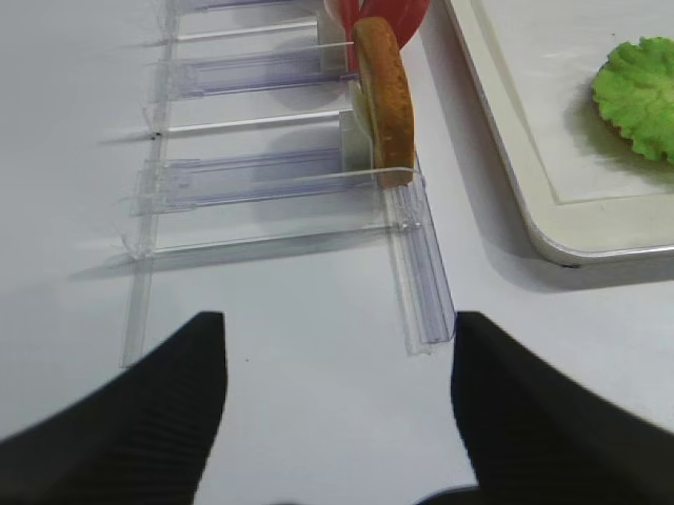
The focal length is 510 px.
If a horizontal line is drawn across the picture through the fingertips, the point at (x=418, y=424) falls below it.
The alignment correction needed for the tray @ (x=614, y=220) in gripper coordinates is 6.7in to the right and 1.7in down.
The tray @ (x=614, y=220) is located 10.4in from the end effector's fingertips.
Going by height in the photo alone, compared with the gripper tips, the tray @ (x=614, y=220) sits higher.
